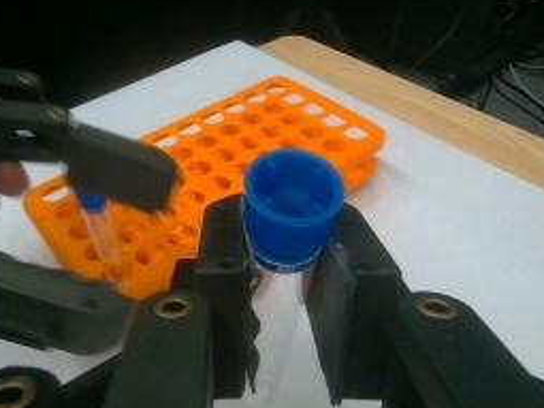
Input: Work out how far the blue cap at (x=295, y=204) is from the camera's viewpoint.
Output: That's 8.4 centimetres.
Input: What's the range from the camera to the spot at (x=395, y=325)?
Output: It's roughly 7.3 centimetres from the lens.
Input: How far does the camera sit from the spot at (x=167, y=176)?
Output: Close to 16.6 centimetres.
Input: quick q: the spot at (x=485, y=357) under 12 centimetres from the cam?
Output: yes
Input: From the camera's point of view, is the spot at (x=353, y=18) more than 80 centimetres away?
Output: yes
